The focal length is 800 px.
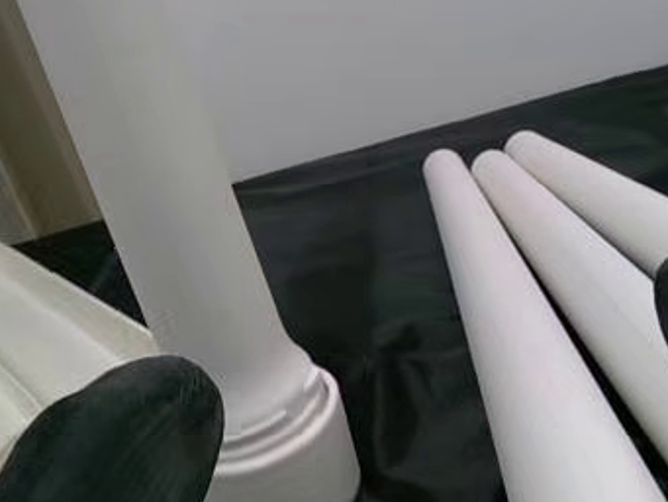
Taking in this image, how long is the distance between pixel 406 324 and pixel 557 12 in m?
0.32

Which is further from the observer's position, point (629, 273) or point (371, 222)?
point (371, 222)

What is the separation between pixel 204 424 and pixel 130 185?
10.8 cm

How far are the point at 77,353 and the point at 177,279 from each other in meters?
0.14

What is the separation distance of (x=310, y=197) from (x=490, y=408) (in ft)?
1.06

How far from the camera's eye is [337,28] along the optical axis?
0.55 meters

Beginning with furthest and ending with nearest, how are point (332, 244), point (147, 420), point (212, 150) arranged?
point (332, 244) > point (212, 150) > point (147, 420)

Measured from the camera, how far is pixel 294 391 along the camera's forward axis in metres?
0.21

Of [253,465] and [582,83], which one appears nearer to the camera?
[253,465]

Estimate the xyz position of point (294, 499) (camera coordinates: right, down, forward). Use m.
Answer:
(-0.010, 0.065, 0.206)

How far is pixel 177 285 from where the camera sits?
0.647 ft

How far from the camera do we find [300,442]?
0.674 ft

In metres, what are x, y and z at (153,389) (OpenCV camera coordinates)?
(-0.020, 0.015, 0.088)

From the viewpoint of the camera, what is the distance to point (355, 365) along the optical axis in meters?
0.29

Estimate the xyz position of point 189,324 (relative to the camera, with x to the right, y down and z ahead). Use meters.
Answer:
(-0.036, 0.018, 0.200)

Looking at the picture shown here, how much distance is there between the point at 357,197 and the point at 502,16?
0.561ft

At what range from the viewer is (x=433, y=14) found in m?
0.54

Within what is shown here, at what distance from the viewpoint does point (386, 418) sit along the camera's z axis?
0.846ft

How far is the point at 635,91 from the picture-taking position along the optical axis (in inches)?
21.56

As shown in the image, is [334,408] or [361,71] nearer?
[334,408]

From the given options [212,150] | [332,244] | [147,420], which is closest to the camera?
[147,420]

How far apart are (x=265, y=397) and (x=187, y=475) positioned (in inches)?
4.96

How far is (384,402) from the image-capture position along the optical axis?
0.875 ft
